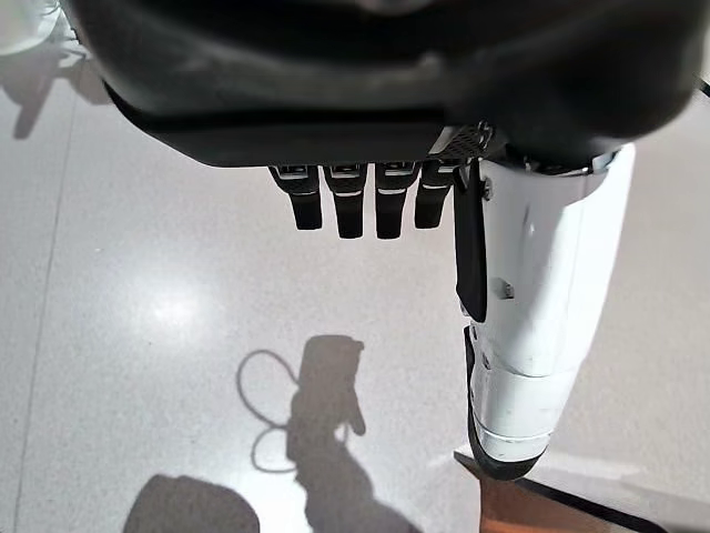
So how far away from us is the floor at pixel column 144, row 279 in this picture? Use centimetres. Roughly 57.4 centimetres
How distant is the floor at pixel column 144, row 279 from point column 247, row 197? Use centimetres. Roughly 22.5 centimetres
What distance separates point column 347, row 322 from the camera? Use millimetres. Roughly 587 millimetres
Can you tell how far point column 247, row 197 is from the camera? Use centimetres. Roughly 67.9 centimetres
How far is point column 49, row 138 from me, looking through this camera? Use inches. Roughly 26.5 inches
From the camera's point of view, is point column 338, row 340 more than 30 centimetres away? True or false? True
